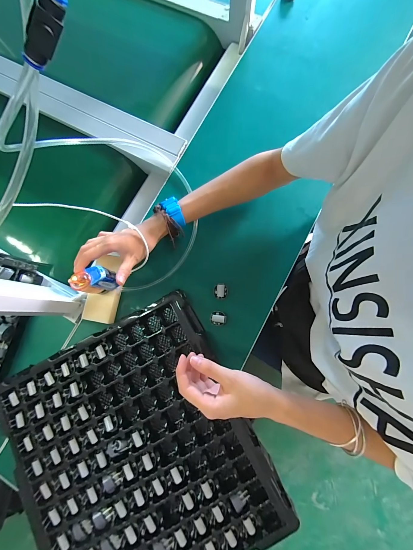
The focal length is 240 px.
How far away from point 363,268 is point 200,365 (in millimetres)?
212

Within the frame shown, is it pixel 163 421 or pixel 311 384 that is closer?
pixel 163 421

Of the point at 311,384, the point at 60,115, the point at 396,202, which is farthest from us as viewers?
the point at 60,115

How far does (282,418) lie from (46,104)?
74.9cm

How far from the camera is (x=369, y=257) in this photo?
0.24 meters

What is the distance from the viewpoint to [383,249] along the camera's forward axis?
0.23 m

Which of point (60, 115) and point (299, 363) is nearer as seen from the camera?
point (299, 363)

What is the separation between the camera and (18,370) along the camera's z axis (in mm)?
426

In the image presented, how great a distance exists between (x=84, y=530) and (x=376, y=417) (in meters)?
0.45

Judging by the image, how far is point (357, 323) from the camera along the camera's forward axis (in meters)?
0.26

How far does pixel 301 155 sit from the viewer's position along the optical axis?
322 mm

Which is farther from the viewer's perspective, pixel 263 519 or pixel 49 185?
pixel 49 185

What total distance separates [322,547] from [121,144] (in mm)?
1667

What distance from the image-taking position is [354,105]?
246mm

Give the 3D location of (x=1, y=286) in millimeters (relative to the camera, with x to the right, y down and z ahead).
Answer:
(-263, 15, 301)

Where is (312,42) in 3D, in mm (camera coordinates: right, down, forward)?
(239, -526, 534)

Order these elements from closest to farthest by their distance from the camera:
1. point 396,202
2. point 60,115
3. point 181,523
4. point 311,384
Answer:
point 396,202 < point 181,523 < point 311,384 < point 60,115

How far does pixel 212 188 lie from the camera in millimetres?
402

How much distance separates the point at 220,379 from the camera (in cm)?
29.2

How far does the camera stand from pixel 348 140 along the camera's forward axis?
26.9 centimetres

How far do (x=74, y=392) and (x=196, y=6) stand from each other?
0.88m

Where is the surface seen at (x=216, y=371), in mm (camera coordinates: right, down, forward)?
(11, 118, 296)

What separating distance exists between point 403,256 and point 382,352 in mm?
91
